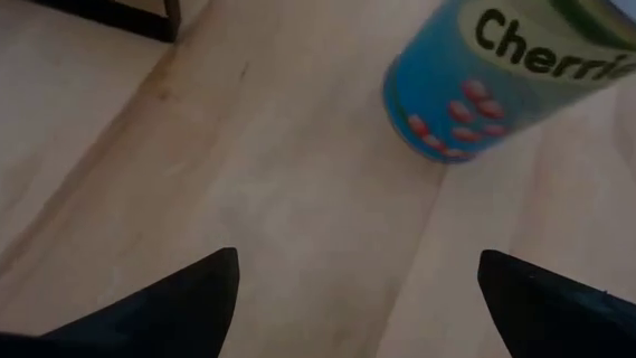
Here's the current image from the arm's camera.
What vertical jog, in the end effector's frame, puts the fingertips in line with the cherry can seen at (497, 73)?

up by 56 millimeters

Depth to the cherry can seen at (497, 73), please.

118 millimeters

Which way should I jog the tool to line it up with the cherry can seen at (497, 73), left or right?

right

